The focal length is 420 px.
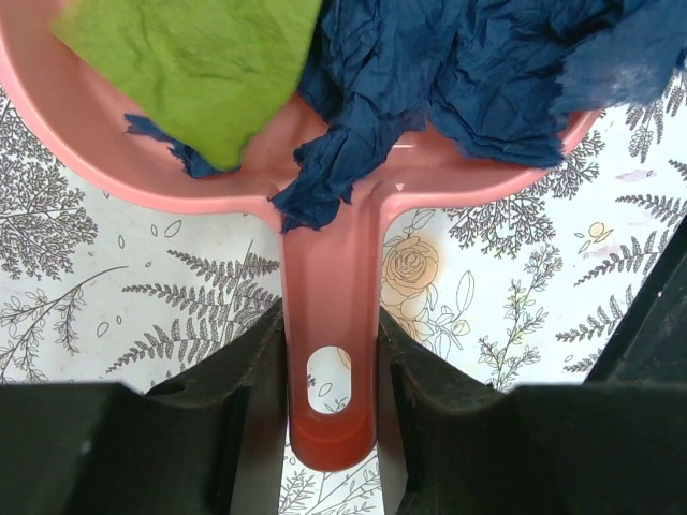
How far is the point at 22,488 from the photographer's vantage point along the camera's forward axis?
0.030 meters

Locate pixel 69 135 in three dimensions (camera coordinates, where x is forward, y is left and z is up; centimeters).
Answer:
(9.4, 6.0, 2.8)

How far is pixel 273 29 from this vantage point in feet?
0.293

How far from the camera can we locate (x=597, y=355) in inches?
8.52

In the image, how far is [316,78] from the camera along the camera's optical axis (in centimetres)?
10.0

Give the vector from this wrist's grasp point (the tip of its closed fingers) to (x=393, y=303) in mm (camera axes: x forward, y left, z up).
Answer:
(51, -29, -2)

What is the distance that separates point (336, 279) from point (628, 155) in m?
0.160

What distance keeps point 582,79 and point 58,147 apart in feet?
0.364

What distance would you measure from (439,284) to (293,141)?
108 millimetres

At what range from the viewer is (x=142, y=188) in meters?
0.098

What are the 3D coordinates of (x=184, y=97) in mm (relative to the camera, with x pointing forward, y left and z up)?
(98, 35, 39)

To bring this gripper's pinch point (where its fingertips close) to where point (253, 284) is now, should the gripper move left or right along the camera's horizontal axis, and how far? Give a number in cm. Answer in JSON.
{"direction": "left", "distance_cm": 3.6}

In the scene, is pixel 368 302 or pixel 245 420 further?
pixel 368 302

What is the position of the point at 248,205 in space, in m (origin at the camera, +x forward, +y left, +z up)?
(0.099, 0.020, 0.013)

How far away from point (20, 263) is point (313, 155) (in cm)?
16.3

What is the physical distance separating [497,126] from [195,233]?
13.1 cm

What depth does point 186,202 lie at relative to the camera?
0.319 feet

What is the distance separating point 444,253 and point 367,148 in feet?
0.367

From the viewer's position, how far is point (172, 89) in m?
0.098

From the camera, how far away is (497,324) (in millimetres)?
207

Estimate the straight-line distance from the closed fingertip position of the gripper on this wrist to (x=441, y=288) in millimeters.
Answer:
72

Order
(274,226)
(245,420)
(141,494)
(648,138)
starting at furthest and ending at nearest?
(648,138), (274,226), (245,420), (141,494)

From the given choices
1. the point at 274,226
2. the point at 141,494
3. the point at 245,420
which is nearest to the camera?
the point at 141,494

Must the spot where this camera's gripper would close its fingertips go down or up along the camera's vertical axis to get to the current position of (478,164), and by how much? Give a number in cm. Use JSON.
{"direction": "up", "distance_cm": 4.4}

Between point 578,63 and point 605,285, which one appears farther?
point 605,285

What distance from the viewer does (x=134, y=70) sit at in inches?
3.84

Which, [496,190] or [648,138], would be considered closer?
[496,190]
